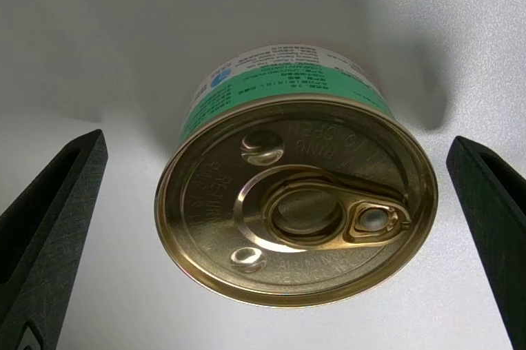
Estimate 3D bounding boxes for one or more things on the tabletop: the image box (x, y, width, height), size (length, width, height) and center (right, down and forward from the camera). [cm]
1. gold tin can: [155, 45, 283, 262], [6.4, 6.3, 3.8], [0.7, -0.1, 12.4] cm

